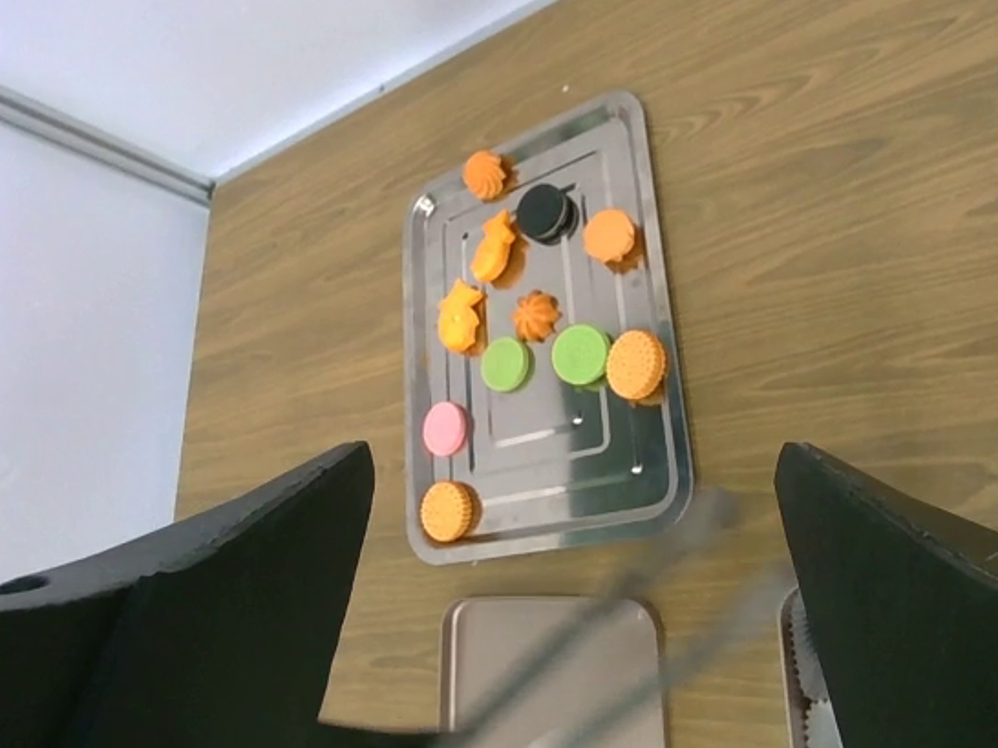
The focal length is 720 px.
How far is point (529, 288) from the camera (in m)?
0.585
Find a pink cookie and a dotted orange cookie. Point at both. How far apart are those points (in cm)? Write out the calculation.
Pink cookie: at (445, 428), depth ≈ 59.4 cm
Dotted orange cookie: at (448, 507), depth ≈ 56.9 cm
Offset across the image ≈ 6.1 cm
Depth offset = 59.4 - 56.9 = 2.5 cm
Distance = √(offset across the image² + depth offset²) = √(6.1² + 2.5²) = 6.6 cm
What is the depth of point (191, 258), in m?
0.951
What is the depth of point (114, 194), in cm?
87.9
